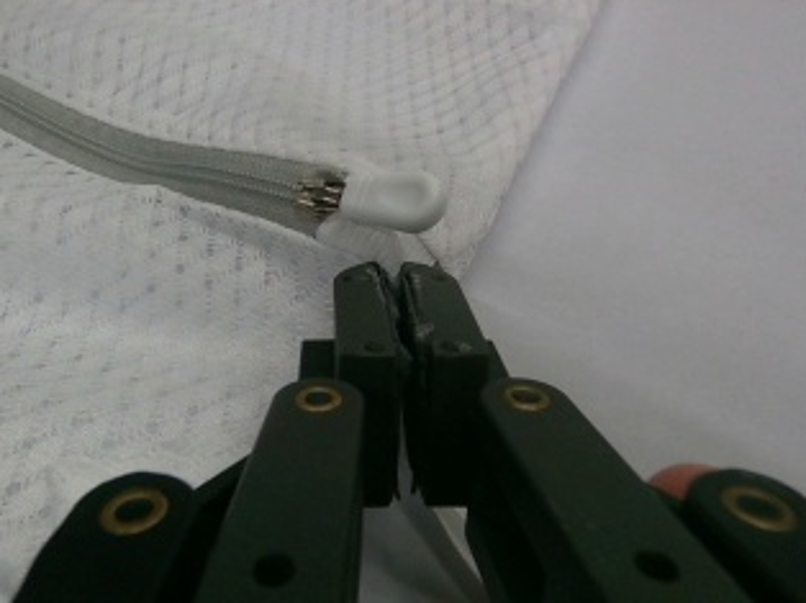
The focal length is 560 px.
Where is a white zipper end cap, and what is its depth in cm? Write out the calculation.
Pixel: (394, 201)
Edges: (342, 202), (445, 202)
Size in the image = 445 - 342 = 103 px
Physical size ≈ 1.9 cm
Depth = focal length * physical size / size in the image = 560 * 1.9 / 103 = 10.3 cm
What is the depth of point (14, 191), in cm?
13.4
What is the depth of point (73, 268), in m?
0.121
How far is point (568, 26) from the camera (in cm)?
17.2
